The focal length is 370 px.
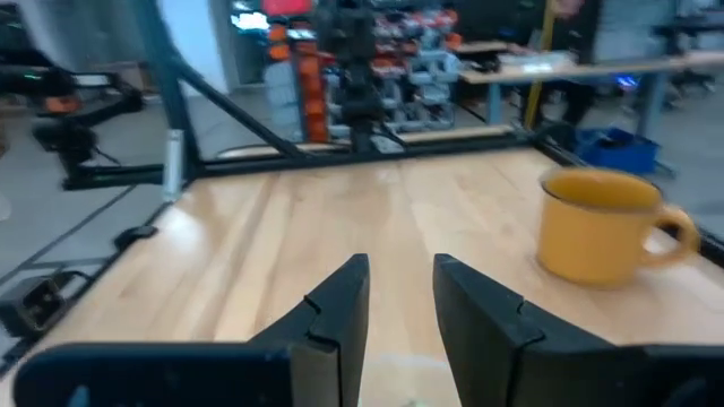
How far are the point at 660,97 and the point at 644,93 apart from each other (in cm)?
9.9

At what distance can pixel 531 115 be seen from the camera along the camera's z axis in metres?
2.55

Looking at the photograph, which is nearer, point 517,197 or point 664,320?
point 664,320

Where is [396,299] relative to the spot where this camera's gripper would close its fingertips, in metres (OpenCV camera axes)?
(0.024, 0.080, 0.275)

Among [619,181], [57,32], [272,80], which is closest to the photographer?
[619,181]

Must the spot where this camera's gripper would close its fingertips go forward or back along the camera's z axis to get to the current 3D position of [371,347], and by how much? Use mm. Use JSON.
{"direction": "forward", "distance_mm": 219}

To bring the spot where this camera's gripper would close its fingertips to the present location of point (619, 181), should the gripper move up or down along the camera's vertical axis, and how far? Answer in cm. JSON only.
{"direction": "up", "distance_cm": 4.4}

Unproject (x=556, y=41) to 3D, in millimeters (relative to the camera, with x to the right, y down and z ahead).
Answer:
(1255, -1068, 2367)

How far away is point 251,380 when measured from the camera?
36mm

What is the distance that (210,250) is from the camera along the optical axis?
1.632 ft

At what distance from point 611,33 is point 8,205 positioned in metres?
4.42

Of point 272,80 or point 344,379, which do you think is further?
point 272,80

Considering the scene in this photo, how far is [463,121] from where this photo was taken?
335.5 centimetres

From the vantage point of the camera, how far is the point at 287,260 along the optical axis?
0.46 metres

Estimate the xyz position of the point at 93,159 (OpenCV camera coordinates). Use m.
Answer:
(-0.555, -0.093, 0.748)

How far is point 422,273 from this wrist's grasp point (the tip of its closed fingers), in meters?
0.32

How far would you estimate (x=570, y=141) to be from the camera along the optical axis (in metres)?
0.75

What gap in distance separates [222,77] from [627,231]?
521.3cm

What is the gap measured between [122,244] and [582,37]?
8.291ft

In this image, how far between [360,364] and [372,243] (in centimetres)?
39.8

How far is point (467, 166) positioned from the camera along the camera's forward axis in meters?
0.70

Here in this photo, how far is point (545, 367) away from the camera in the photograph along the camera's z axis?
0.169ft

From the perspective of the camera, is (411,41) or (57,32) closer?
(411,41)

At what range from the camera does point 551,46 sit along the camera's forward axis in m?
2.42

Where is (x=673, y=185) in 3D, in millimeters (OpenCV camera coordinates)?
(1917, -119, 2241)

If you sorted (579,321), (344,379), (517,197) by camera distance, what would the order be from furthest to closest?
(517,197) → (579,321) → (344,379)

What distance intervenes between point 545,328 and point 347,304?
0.117ft
